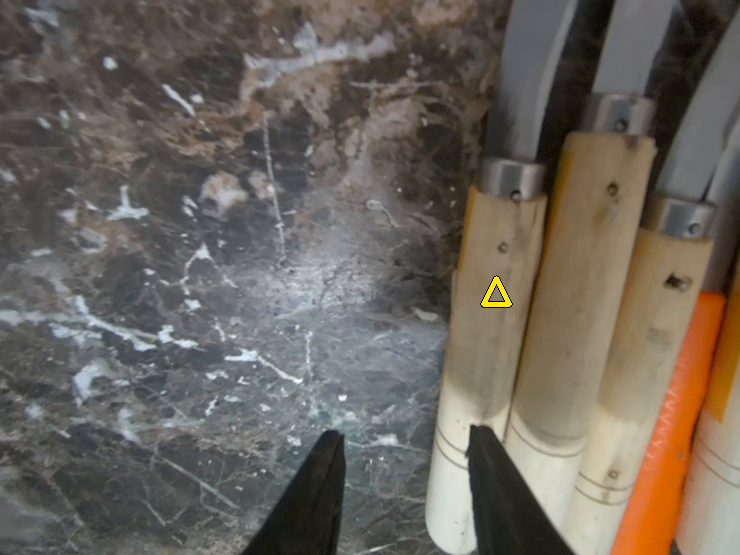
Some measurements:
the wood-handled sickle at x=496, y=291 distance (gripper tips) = 47 mm.
